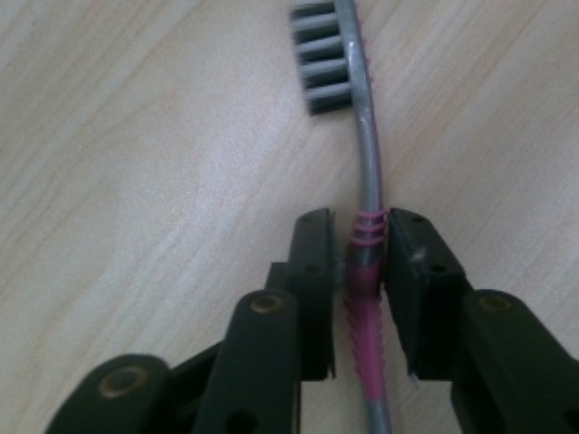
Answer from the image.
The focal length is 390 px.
I'd like the distance from the camera to the surface at (x=375, y=198). (in mm) Reply in plain English.
Answer:
The distance from the camera to the surface at (x=375, y=198) is 96 mm.
I'd like the distance from the camera to the surface at (x=411, y=259). (in mm) Reply in plain English.
Answer:
The distance from the camera to the surface at (x=411, y=259) is 76 mm.
I'd like the distance from the camera to the surface at (x=444, y=360). (in mm) Reply in plain English.
Answer:
The distance from the camera to the surface at (x=444, y=360) is 75 mm.
I'd like the distance from the camera to the surface at (x=346, y=38). (in mm) Reply in plain English.
Answer:
The distance from the camera to the surface at (x=346, y=38) is 97 mm.
I'd like the distance from the camera to the surface at (x=140, y=279). (in mm) Reply in plain English.
Answer:
The distance from the camera to the surface at (x=140, y=279) is 116 mm.
I'd like the distance from the camera to the surface at (x=53, y=286). (in mm) Reply in plain English.
Answer:
The distance from the camera to the surface at (x=53, y=286) is 117 mm.
At what distance from the camera does the surface at (x=522, y=127) appear? (in mm) Reply in plain English.
Answer:
Along the camera's viewing axis, the surface at (x=522, y=127) is 105 mm out.
